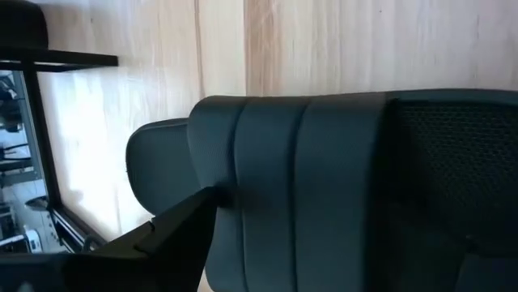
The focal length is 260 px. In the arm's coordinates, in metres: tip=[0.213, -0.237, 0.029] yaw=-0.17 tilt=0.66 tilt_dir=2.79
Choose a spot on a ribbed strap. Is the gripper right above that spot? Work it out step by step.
Ribbed strap: at (307, 186)
Going straight down, the gripper lands at: (285, 194)
Error right in the picture ~ 0.014 m
Error up in the picture ~ 0.008 m
Picture right, in the arm's axes = (cos(yaw), sin(yaw)) = (cos(-0.17), sin(-0.17)) = (0.986, -0.169)
Picture up, in the arm's axes = (-sin(yaw), cos(yaw)) = (0.169, 0.986)
Move = error right * picture right + error up * picture up = 0.014 * (0.986, -0.169) + 0.008 * (0.169, 0.986) = (0.015, 0.006) m
New position = tip + move = (0.213, -0.237) + (0.015, 0.006) = (0.228, -0.231) m
Length of the move = sqrt(0.015**2 + 0.006**2) = 0.016 m
Lined up (within 0.02 m)? 0.016 < 0.02, so yes
